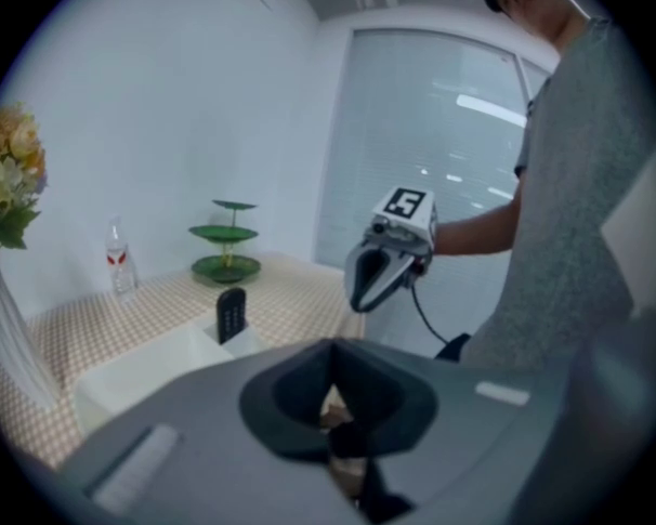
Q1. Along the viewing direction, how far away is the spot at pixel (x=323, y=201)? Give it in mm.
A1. approximately 819 mm

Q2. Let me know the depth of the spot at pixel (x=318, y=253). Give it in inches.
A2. approximately 35.0 in

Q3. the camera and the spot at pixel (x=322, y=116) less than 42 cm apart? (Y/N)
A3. N

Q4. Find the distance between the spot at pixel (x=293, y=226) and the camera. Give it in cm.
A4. approximately 89.1 cm

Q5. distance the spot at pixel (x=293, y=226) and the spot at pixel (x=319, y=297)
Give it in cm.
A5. approximately 50.1 cm

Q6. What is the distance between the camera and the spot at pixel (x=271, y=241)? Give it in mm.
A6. approximately 932 mm

